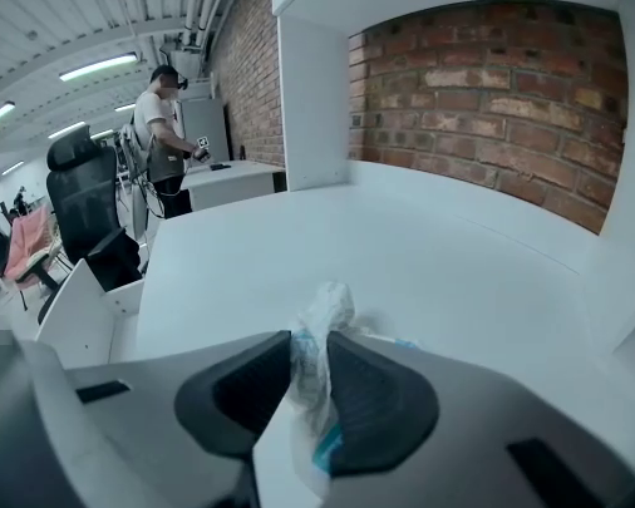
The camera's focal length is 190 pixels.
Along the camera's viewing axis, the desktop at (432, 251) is 270 mm out.
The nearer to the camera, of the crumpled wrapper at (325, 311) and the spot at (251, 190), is the crumpled wrapper at (325, 311).
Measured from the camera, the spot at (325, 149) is 541 mm away.
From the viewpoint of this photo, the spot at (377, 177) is 539 mm away.
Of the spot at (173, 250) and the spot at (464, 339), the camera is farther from the spot at (173, 250).
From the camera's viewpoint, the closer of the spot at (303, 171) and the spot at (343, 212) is the spot at (343, 212).
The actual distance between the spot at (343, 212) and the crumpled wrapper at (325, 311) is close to 308 mm.
